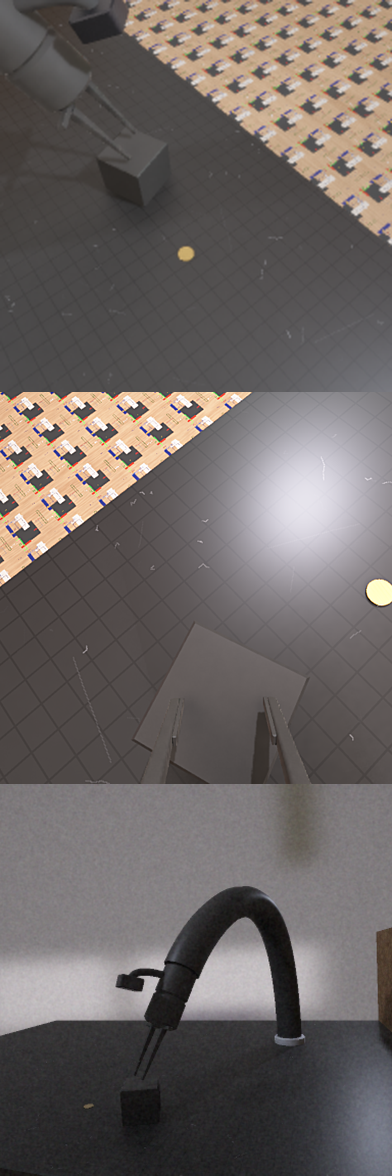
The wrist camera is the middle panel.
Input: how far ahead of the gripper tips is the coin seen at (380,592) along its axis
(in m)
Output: 0.087 m
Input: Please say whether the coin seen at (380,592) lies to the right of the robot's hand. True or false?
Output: true
